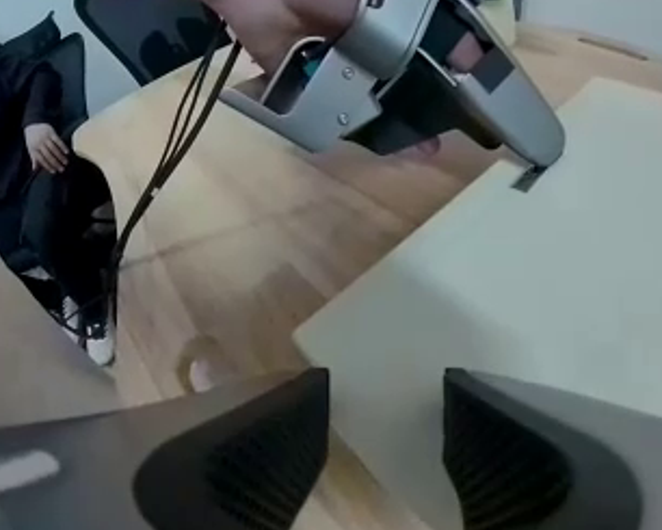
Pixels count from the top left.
[INFO] sensor-to-point at column 176, row 394 distance: 0.198 metres.
[INFO] true distance the point at column 329, row 22 to the point at column 466, row 165: 0.182 metres.
[INFO] the point at column 96, row 107 depth from viewpoint: 0.891 metres.
[INFO] straight-line distance the point at column 228, row 226 to the point at column 176, row 394: 0.137 metres.
[INFO] closer: the point at column 329, row 22 or the point at column 466, row 165: The point at column 329, row 22.
[INFO] farther object (the point at column 228, row 226 | the point at column 137, row 46): The point at column 137, row 46.
[INFO] the point at column 327, row 197 distance from viewpoint: 0.265 metres.
